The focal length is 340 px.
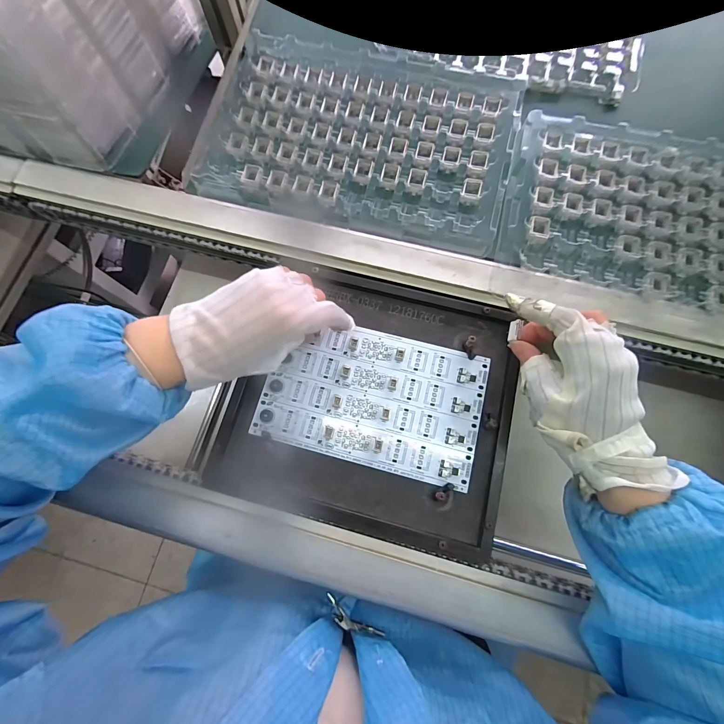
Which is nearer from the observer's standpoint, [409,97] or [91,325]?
[91,325]

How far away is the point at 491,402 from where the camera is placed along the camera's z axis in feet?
1.06

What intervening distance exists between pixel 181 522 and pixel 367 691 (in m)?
0.20

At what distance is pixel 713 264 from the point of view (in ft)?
1.09

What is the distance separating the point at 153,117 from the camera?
1.392 feet

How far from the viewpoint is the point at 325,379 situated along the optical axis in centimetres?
33.5

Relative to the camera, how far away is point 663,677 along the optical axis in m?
0.22

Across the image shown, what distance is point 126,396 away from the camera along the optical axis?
215mm

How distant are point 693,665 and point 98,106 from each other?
701 millimetres

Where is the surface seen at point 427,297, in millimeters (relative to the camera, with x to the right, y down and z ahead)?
(69, -68, 355)

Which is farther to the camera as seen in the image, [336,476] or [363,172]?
[363,172]

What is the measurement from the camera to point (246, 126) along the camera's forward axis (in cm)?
39.1

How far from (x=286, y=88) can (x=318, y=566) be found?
1.679 feet

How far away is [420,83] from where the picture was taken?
1.284 feet

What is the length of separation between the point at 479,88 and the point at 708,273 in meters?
0.31

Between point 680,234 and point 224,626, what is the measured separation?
1.778ft

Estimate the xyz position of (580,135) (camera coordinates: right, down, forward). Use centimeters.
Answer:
(23.6, -24.5, 36.5)

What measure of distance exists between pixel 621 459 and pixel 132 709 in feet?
1.06

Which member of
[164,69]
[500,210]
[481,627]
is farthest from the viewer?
[164,69]

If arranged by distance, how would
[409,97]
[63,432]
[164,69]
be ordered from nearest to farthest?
1. [63,432]
2. [409,97]
3. [164,69]

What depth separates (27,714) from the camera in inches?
6.15

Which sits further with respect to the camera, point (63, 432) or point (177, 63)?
point (177, 63)

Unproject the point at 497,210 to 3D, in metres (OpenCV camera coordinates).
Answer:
(0.138, -0.155, 0.346)
